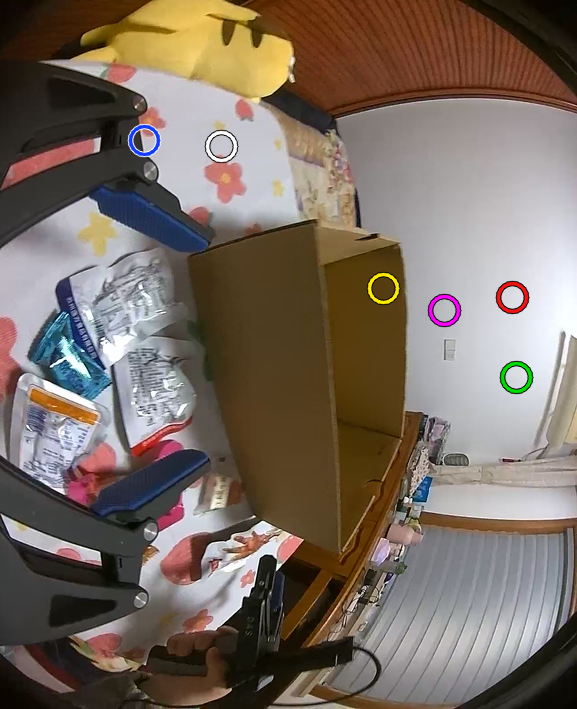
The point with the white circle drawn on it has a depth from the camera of 214 mm.
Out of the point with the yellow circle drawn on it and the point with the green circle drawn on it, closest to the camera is the point with the yellow circle drawn on it.
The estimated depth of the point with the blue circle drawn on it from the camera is 149 mm.
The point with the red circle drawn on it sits 1349 mm from the camera.
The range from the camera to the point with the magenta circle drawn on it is 1710 mm.
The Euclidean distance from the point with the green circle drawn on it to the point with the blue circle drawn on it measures 2338 mm.
